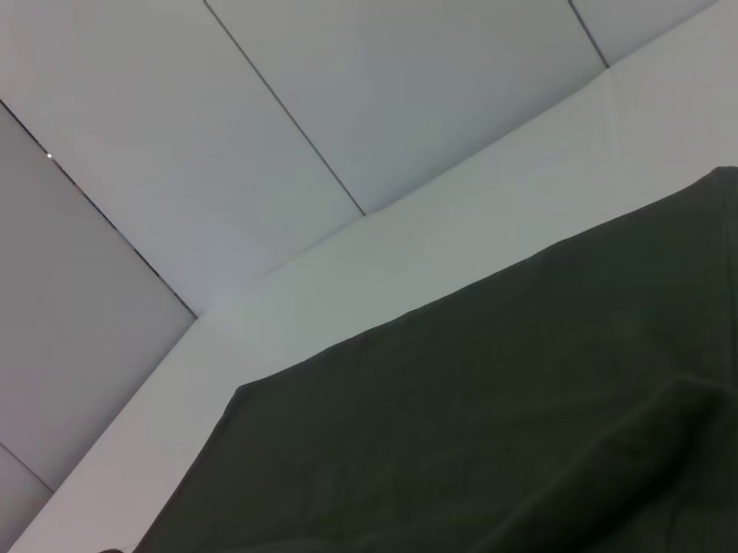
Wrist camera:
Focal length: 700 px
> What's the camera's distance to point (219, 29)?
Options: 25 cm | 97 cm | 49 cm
97 cm
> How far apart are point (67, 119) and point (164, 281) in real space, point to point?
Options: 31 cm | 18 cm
31 cm
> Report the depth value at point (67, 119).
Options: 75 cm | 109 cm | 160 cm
109 cm
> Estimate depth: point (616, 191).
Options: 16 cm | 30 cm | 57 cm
57 cm
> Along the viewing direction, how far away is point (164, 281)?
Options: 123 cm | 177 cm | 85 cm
123 cm
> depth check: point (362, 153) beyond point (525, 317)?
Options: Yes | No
Yes
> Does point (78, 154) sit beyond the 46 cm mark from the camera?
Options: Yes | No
Yes
